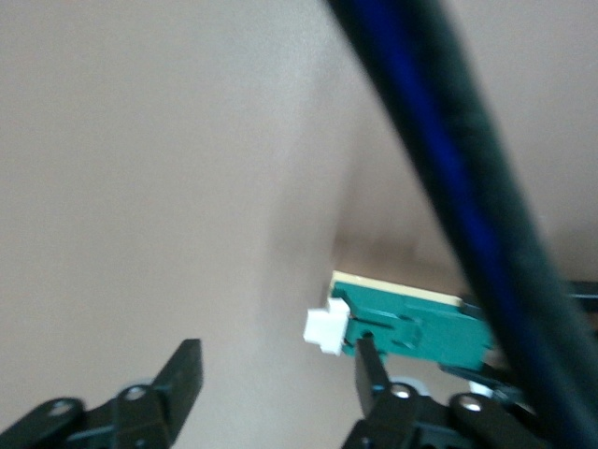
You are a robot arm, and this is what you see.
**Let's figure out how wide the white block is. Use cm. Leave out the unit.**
2.9

